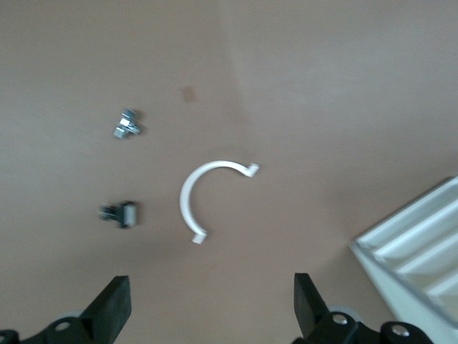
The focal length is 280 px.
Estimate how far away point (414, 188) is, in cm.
58.1
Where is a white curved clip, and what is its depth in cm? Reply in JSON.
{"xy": [250, 171], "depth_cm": 54.2}
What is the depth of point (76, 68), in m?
0.53
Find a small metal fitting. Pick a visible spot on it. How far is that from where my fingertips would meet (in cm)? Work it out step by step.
Where the fingertips would meet: at (213, 280), depth ≈ 16.4 cm
Small metal fitting: at (126, 127), depth ≈ 53.2 cm
Ahead = object depth - fingertip depth = 53.2 - 16.4 = 36.8 cm
Right of the fingertips ≈ -19.1 cm
Down from the fingertips ≈ -15.4 cm
Straight-line distance = √(ahead² + right² + down²) = √(36.8² + (-19.1)² + (-15.4)²) = 44.2 cm
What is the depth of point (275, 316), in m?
0.61
